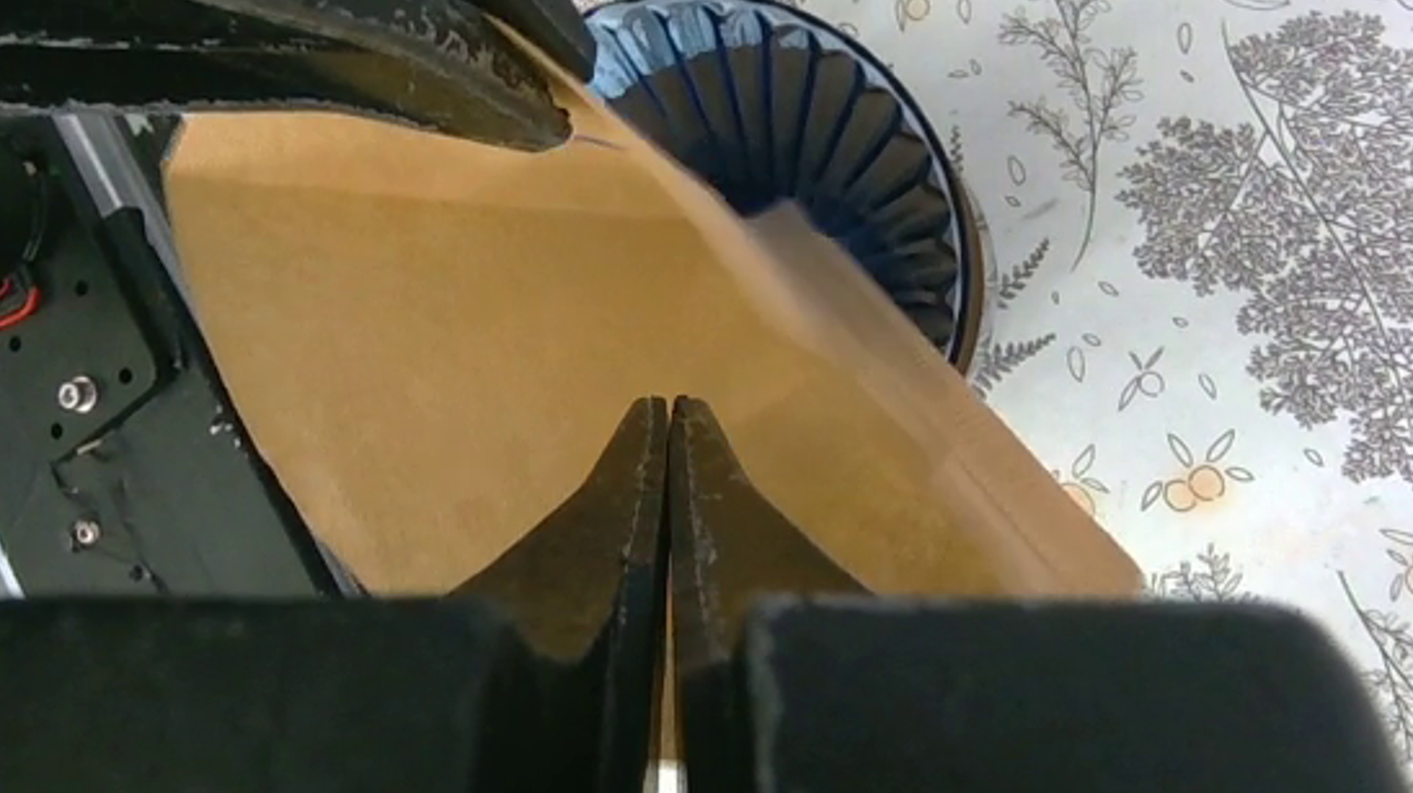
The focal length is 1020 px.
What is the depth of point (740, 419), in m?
0.140
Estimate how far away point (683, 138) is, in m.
0.194
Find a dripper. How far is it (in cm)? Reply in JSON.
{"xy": [809, 130], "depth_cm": 17.9}
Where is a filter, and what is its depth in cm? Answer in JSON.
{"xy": [435, 334], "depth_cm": 15.2}
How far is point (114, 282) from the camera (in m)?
0.386
